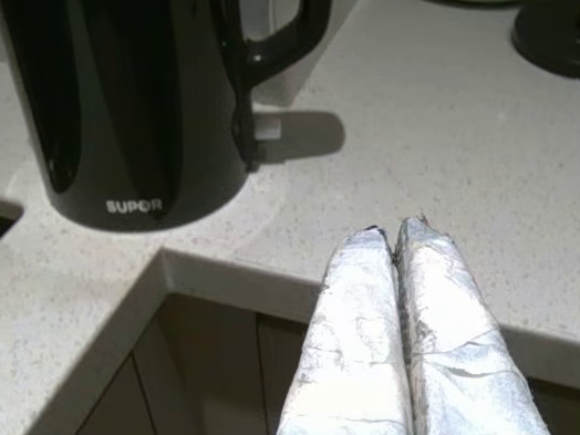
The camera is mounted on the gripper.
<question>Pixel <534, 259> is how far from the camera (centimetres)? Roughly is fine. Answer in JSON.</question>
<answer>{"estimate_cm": 43}</answer>
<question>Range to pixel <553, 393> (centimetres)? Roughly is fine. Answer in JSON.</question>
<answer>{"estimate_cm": 43}</answer>
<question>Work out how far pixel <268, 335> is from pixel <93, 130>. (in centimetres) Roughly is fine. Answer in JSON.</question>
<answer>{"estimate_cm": 17}</answer>
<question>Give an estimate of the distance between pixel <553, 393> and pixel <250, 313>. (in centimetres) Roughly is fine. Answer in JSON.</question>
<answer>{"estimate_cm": 20}</answer>
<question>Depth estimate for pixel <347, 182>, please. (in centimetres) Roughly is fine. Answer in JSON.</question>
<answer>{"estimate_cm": 49}</answer>
